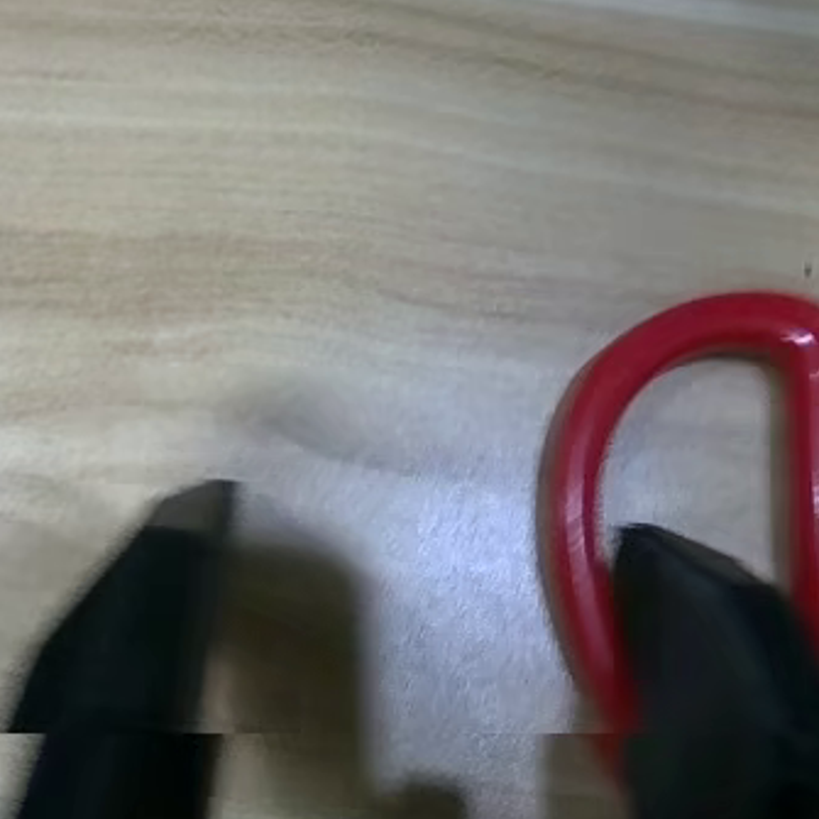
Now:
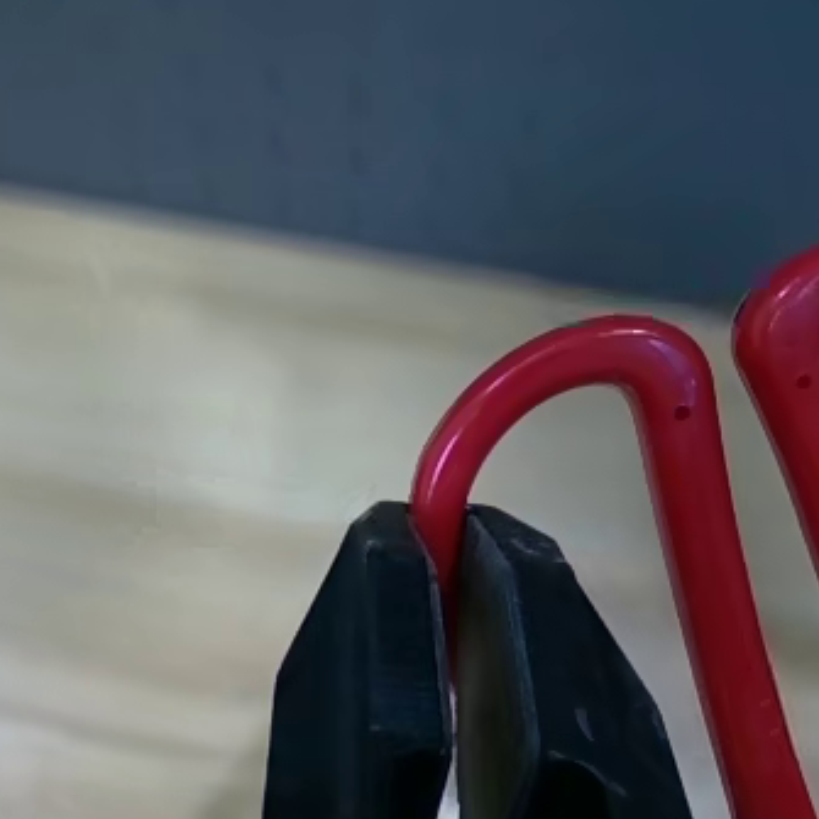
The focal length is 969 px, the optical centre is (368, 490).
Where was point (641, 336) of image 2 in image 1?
moved
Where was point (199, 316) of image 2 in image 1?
out of view
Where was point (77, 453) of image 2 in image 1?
out of view
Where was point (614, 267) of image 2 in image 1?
out of view
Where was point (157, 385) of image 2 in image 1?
out of view
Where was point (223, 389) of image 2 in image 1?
out of view
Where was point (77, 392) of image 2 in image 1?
out of view
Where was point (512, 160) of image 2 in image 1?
out of view
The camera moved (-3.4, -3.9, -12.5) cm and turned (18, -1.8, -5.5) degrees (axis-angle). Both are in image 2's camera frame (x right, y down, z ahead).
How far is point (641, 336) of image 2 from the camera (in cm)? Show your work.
Match in image 1: it moved, so can't triangulate
Estimated depth ≈ 11.7 cm
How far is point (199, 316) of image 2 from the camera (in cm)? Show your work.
Match in image 1: out of view, so can't triangulate
Estimated depth ≈ 32.2 cm
